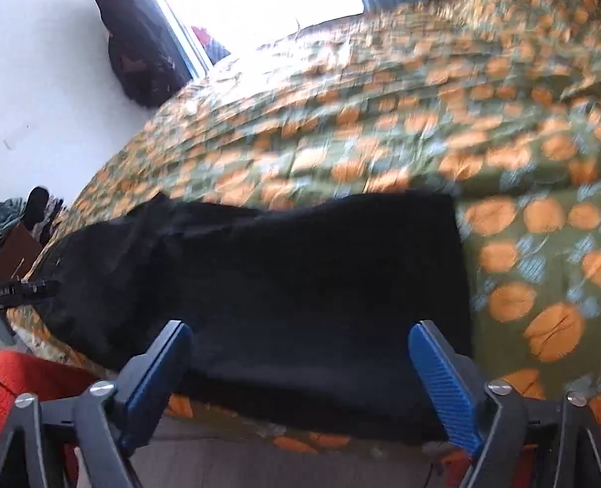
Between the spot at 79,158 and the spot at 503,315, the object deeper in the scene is the spot at 79,158.
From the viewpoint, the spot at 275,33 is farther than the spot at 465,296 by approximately 234.2 centimetres.
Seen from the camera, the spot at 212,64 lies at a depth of 276.0 centimetres.
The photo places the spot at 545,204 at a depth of 18.6 centimetres.
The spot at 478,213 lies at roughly 21.3 centimetres from the camera.
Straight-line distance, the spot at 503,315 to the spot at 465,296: 2.8 centimetres.
